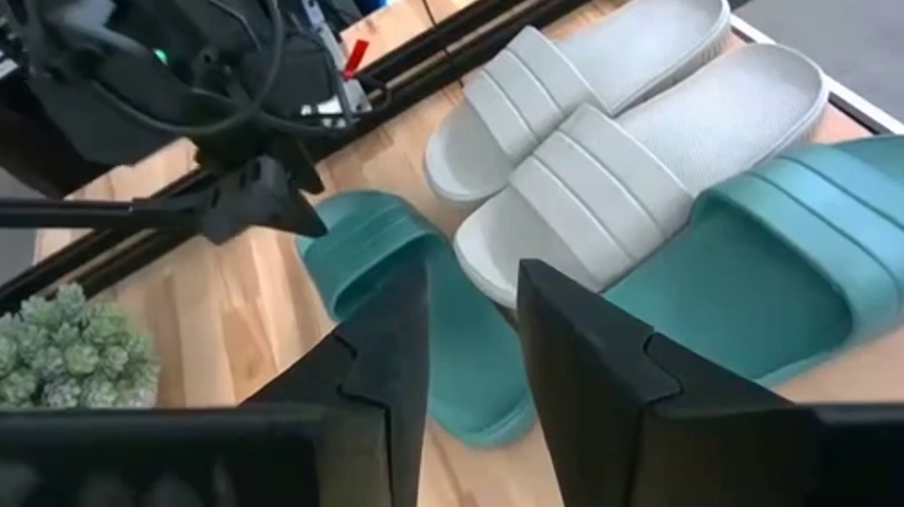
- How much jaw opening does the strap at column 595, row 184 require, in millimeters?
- Around 95 millimeters across.
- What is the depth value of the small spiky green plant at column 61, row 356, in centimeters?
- Close to 39.5 centimeters.
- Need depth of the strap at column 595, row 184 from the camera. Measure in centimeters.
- 34.4 centimeters.
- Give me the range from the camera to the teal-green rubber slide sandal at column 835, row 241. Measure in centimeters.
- Depth: 26.8 centimeters.
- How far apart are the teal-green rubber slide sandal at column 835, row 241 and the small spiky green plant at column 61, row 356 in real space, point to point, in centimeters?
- roughly 47.1 centimeters
